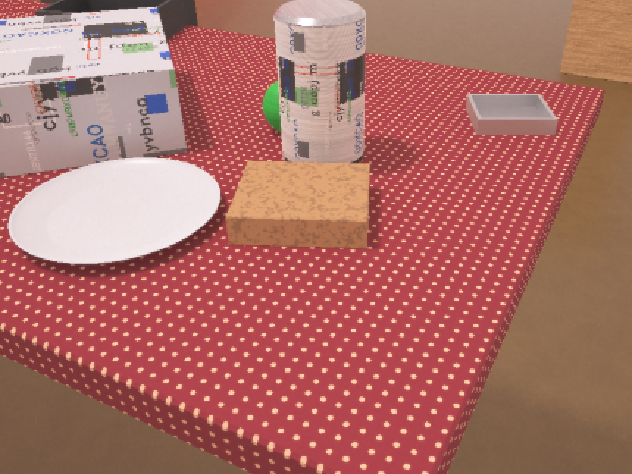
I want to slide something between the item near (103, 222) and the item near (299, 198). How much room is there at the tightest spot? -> ~1.3 centimeters
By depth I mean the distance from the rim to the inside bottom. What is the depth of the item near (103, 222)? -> ~0.8 centimeters
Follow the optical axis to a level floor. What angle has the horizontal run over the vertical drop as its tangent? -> ~56 degrees
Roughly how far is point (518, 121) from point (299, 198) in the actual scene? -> ~23.5 centimeters
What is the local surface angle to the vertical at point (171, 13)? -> ~0 degrees
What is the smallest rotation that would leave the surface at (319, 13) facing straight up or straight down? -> ~2 degrees
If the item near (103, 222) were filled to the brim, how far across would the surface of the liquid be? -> ~13.8 centimeters
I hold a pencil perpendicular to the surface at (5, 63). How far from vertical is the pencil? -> ~0 degrees
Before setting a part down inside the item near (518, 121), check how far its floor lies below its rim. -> ~1.1 centimeters
